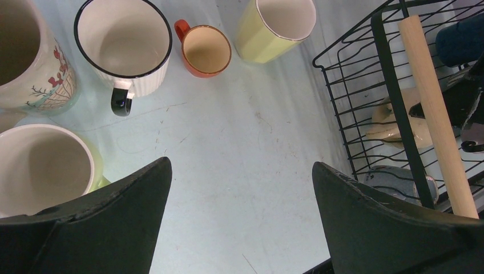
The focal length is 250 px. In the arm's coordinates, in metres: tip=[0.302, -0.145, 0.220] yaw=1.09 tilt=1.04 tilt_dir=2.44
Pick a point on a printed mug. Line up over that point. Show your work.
Printed mug: pixel (37, 75)
Going straight down, the gripper lands at: (189, 167)
Offset right in the picture: about -0.138 m
Offset up in the picture: about 0.071 m
Picture right, in the arm's axes = (cos(yaw), sin(yaw)) = (cos(1.09), sin(1.09)) = (0.462, 0.887)
Picture up, in the arm's axes = (-sin(yaw), cos(yaw)) = (-0.887, 0.462)
Move = offset right * picture right + offset up * picture up = -0.138 * (0.462, 0.887) + 0.071 * (-0.887, 0.462) = (-0.127, -0.090) m
New position = tip + move = (0.302, -0.145) + (-0.127, -0.090) = (0.175, -0.235) m
Distance to move = sqrt((-0.127)^2 + (-0.090)^2) = 0.156 m
Lined up before moving (within 0.02 m)? 0.156 >= 0.02, so no
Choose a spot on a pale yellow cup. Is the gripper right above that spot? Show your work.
Pale yellow cup: pixel (278, 21)
Going straight down, the gripper lands at: (189, 167)
Offset right in the picture: about 0.107 m
Offset up in the picture: about 0.202 m
Picture right, in the arm's axes = (cos(yaw), sin(yaw)) = (cos(1.09), sin(1.09)) = (0.462, 0.887)
Picture up, in the arm's axes = (-sin(yaw), cos(yaw)) = (-0.887, 0.462)
Move = offset right * picture right + offset up * picture up = 0.107 * (0.462, 0.887) + 0.202 * (-0.887, 0.462) = (-0.130, 0.188) m
New position = tip + move = (0.302, -0.145) + (-0.130, 0.188) = (0.172, 0.043) m
Distance to move = sqrt((-0.130)^2 + 0.188^2) = 0.229 m
Lined up (within 0.02 m)? 0.229 >= 0.02, so no
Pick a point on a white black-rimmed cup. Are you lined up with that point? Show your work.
White black-rimmed cup: pixel (123, 37)
Going straight down, the gripper lands at: (189, 167)
Offset right in the picture: about -0.092 m
Offset up in the picture: about 0.165 m
Picture right, in the arm's axes = (cos(yaw), sin(yaw)) = (cos(1.09), sin(1.09)) = (0.462, 0.887)
Picture up, in the arm's axes = (-sin(yaw), cos(yaw)) = (-0.887, 0.462)
Move = offset right * picture right + offset up * picture up = -0.092 * (0.462, 0.887) + 0.165 * (-0.887, 0.462) = (-0.189, -0.005) m
New position = tip + move = (0.302, -0.145) + (-0.189, -0.005) = (0.113, -0.150) m
Distance to move = sqrt((-0.189)^2 + (-0.005)^2) = 0.189 m
Lined up (within 0.02 m)? 0.189 >= 0.02, so no
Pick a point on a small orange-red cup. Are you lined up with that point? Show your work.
Small orange-red cup: pixel (205, 45)
Going straight down, the gripper lands at: (189, 167)
Offset right in the picture: about 0.013 m
Offset up in the picture: about 0.168 m
Picture right, in the arm's axes = (cos(yaw), sin(yaw)) = (cos(1.09), sin(1.09)) = (0.462, 0.887)
Picture up, in the arm's axes = (-sin(yaw), cos(yaw)) = (-0.887, 0.462)
Move = offset right * picture right + offset up * picture up = 0.013 * (0.462, 0.887) + 0.168 * (-0.887, 0.462) = (-0.143, 0.089) m
New position = tip + move = (0.302, -0.145) + (-0.143, 0.089) = (0.159, -0.056) m
Distance to move = sqrt((-0.143)^2 + 0.089^2) = 0.168 m
Lined up (within 0.02 m)? 0.168 >= 0.02, so no
